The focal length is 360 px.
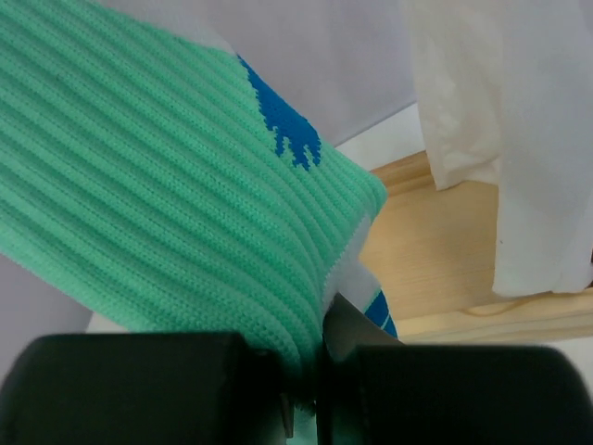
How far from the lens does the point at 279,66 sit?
0.590 m

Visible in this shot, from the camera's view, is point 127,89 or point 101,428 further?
point 127,89

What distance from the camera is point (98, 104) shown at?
7.0cm

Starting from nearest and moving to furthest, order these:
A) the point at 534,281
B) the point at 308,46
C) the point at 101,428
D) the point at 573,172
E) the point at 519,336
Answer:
the point at 101,428 → the point at 573,172 → the point at 534,281 → the point at 519,336 → the point at 308,46

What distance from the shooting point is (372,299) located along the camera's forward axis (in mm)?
139

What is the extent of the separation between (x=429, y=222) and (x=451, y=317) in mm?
157

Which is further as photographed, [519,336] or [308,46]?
[308,46]

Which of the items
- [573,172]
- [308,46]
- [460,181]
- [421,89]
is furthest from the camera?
[308,46]

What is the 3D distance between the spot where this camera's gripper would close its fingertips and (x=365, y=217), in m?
0.055

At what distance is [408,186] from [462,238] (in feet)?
0.364

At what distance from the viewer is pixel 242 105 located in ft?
0.269

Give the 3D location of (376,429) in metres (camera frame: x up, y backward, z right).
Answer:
(-0.017, -0.029, 0.006)

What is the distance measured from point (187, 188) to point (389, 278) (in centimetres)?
38.1

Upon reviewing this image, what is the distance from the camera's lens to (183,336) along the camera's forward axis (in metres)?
0.035

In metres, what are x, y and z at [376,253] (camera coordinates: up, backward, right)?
(-0.038, -0.456, 0.095)

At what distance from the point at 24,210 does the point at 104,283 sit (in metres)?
0.019

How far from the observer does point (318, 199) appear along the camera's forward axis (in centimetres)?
8.7

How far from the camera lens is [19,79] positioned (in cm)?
6.8

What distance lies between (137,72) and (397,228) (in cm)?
42.0

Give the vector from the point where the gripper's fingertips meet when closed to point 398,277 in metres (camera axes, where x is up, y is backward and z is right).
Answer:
(-0.044, -0.268, 0.112)

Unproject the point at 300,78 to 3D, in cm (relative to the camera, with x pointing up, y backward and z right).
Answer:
(24.3, -60.5, -0.1)

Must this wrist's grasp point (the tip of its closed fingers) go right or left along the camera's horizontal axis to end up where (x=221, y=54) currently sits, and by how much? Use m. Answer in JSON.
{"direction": "left", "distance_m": 0.019}

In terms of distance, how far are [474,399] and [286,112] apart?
7.4cm

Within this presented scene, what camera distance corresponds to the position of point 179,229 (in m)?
0.067

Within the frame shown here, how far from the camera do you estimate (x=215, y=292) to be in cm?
6.4

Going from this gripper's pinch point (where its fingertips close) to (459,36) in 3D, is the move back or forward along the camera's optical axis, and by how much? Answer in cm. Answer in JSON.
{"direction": "forward", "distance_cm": 11.3}

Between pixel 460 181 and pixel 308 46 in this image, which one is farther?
pixel 308 46
